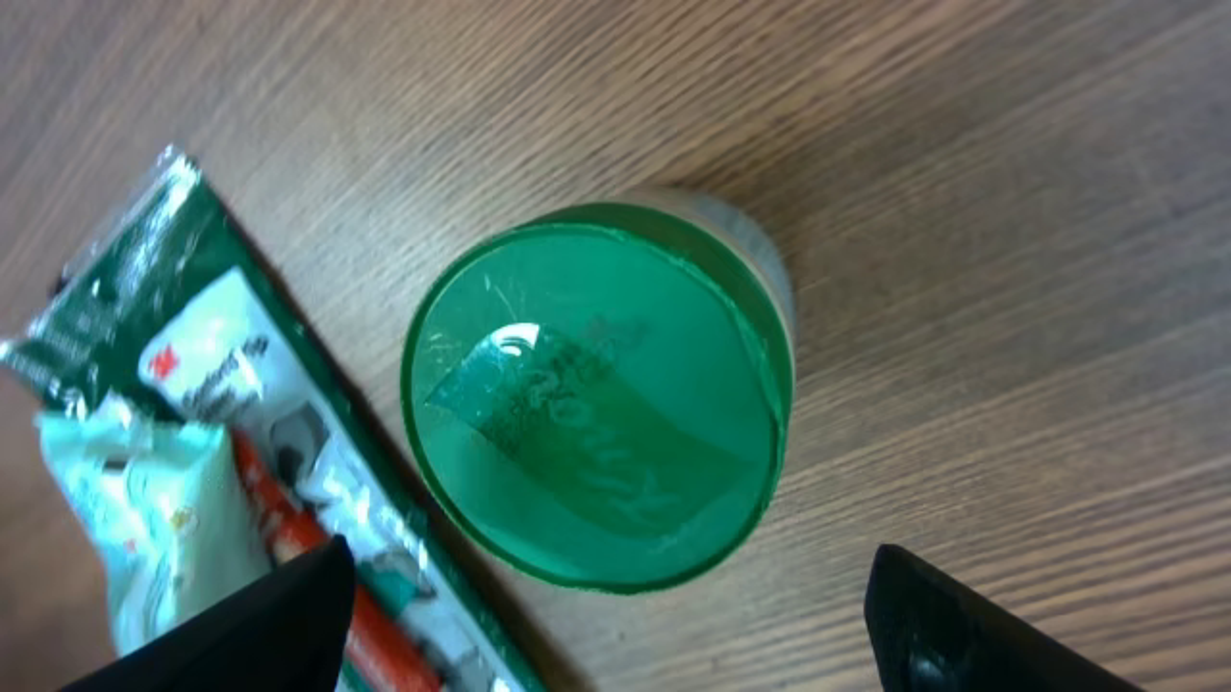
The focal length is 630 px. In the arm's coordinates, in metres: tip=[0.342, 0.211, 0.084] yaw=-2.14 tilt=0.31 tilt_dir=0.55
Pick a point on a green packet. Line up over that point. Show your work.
Green packet: pixel (168, 329)
Spot straight below the gripper: (621, 544)
Offset right in the image ≈ -0.188 m
Offset up in the image ≈ 0.001 m
Image right, in the arm's axes = (cos(yaw), sin(yaw)) = (cos(-2.14), sin(-2.14)) = (-0.539, -0.842)
Image up, in the arm's axes = (-sin(yaw), cos(yaw)) = (0.842, -0.539)
Move = offset right · image right + offset up · image up = -0.188 · (-0.539, -0.842) + 0.001 · (0.842, -0.539) = (0.102, 0.158) m
New position = tip + move = (0.342, 0.211) + (0.102, 0.158) = (0.444, 0.369) m
Distance to move = √(0.102² + 0.158²) = 0.188 m
Lined up already (within 0.02 m)? 0.188 ≥ 0.02, so no
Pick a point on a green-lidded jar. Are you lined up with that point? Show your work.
Green-lidded jar: pixel (601, 358)
Spot straight below the gripper: (621, 544)
Offset right in the image ≈ -0.004 m
Offset up in the image ≈ 0.032 m
Image right, in the arm's axes = (cos(yaw), sin(yaw)) = (cos(-2.14), sin(-2.14)) = (-0.539, -0.842)
Image up, in the arm's axes = (-sin(yaw), cos(yaw)) = (0.842, -0.539)
Move = offset right · image right + offset up · image up = -0.004 · (-0.539, -0.842) + 0.032 · (0.842, -0.539) = (0.029, -0.014) m
New position = tip + move = (0.342, 0.211) + (0.029, -0.014) = (0.371, 0.197) m
Distance to move = √(0.029² + (-0.014)²) = 0.032 m
Lined up (within 0.02 m)? 0.032 ≥ 0.02, so no
